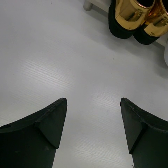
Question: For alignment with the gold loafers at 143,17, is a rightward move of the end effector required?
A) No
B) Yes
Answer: B

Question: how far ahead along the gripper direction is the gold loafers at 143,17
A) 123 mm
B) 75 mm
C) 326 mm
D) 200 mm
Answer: D

